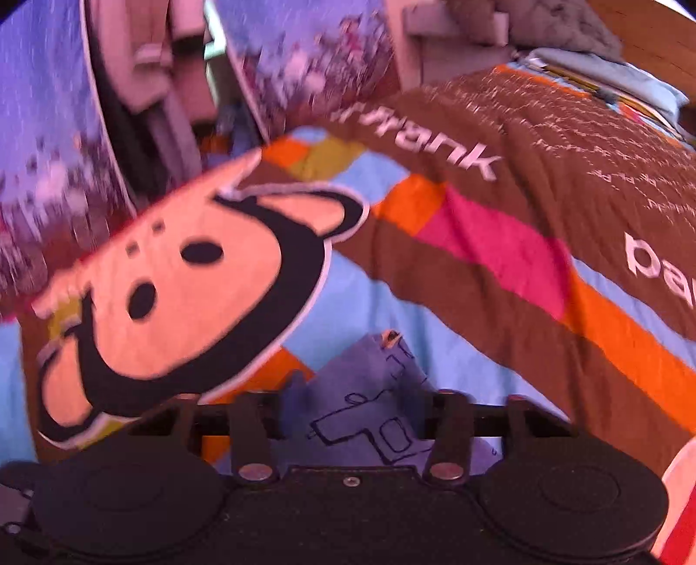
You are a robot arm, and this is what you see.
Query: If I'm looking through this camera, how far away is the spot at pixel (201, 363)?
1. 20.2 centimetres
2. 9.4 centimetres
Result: 1.
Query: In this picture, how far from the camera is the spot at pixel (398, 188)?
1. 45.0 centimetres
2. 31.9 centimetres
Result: 2.
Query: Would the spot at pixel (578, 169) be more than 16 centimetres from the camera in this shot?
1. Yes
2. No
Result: 1.
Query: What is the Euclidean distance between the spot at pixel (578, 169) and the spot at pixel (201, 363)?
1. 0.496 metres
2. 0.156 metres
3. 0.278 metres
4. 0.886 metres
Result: 1.
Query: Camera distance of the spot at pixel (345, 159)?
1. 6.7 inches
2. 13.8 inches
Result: 2.
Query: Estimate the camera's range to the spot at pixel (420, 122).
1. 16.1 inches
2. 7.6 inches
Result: 1.
